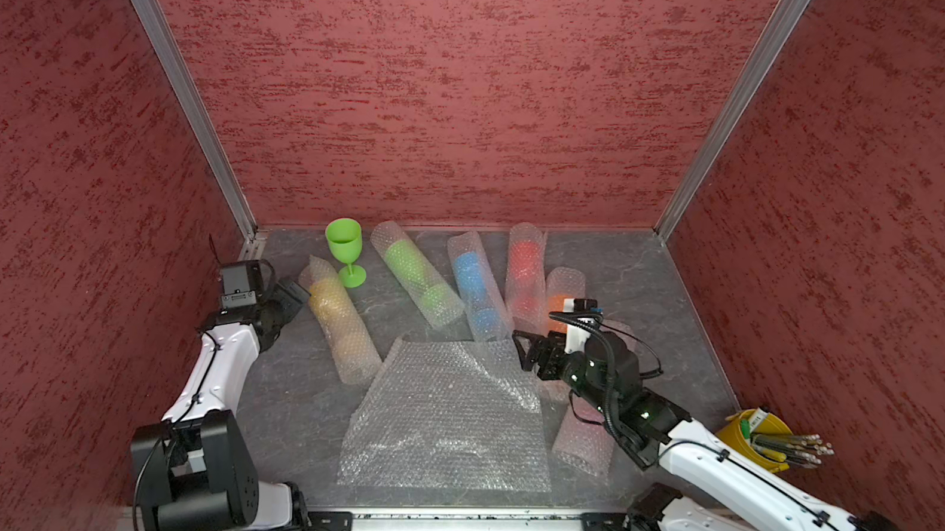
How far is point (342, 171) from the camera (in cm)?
111.0
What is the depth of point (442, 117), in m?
0.988
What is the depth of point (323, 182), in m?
1.140
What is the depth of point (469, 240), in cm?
108.6
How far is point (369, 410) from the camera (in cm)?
89.7
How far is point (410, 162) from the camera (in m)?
1.083
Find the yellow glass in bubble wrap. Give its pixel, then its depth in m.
(355, 349), 0.896 m
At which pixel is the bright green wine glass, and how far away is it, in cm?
(345, 235), 104.3 cm
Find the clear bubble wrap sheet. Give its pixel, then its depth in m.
(430, 404), 0.906 m
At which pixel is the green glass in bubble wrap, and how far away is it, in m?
(436, 303), 0.984 m
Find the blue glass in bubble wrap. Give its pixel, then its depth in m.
(485, 306), 0.976 m
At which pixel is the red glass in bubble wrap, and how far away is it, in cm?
(525, 274), 103.9 cm
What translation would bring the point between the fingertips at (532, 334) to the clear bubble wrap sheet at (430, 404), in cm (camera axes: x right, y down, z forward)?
-19.2, 16.1, 10.0
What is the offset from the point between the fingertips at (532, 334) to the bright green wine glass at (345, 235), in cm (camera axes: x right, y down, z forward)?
-40.0, -20.3, 23.7
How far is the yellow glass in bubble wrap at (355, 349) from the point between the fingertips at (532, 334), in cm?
36.2
